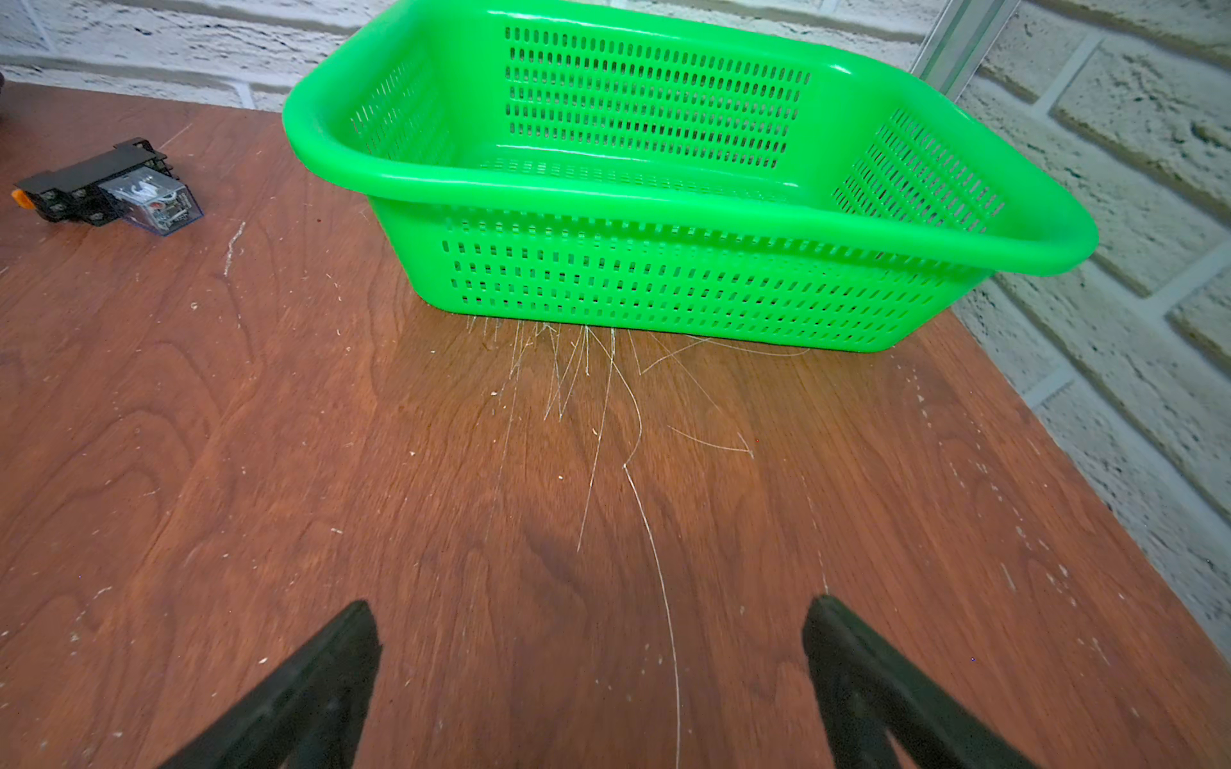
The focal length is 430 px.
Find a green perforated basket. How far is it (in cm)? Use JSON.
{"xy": [600, 193], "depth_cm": 16.1}
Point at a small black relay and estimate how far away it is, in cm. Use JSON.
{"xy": [106, 190], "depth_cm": 25.5}
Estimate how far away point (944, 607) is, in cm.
18.4
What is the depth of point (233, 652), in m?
0.15
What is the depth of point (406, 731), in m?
0.14
